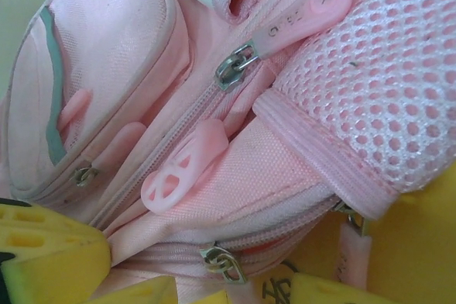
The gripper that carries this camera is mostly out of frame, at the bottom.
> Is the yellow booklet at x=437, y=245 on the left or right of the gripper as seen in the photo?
right
